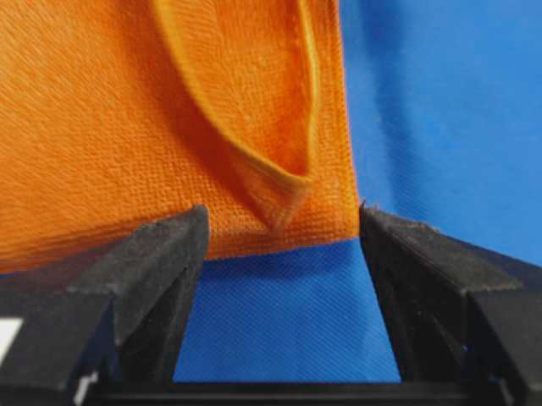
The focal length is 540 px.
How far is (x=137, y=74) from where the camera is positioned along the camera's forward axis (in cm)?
17.5

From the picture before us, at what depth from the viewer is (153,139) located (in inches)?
6.80

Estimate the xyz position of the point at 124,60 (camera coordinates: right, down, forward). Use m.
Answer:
(-0.044, -0.045, 0.175)

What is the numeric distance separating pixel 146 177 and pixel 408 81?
105 millimetres

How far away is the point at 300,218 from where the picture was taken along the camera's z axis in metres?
0.178

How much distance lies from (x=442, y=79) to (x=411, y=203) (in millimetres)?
51

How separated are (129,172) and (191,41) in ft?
0.152

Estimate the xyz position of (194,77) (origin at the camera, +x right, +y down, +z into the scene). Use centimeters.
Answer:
(-2.1, -3.8, 16.9)

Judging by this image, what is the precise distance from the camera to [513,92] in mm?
206

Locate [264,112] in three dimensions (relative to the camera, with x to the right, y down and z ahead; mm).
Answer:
(1, -29, 178)

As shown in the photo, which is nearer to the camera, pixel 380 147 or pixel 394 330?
pixel 394 330

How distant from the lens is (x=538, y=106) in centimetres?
20.4

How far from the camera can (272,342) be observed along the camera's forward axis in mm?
183

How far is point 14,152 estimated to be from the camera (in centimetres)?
16.7

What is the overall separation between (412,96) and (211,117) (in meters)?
0.080

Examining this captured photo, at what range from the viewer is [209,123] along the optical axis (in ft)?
0.578

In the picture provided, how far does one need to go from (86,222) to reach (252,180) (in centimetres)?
5.7

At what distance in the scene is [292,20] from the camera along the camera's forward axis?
0.583ft

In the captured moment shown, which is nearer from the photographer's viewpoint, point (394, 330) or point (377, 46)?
point (394, 330)

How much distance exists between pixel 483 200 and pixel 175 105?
0.114m

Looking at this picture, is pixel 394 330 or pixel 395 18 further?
pixel 395 18
